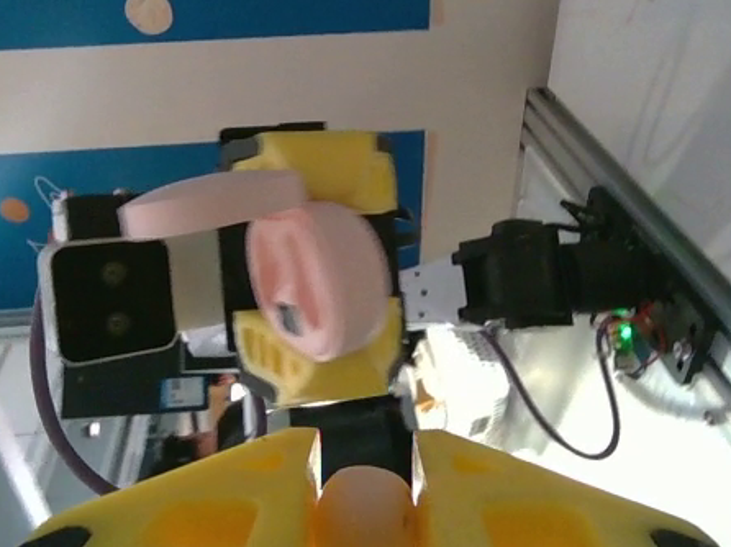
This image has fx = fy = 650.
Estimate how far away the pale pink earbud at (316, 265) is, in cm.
15.5
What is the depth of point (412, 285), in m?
0.543
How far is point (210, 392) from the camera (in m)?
1.084
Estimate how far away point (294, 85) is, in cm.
74.6
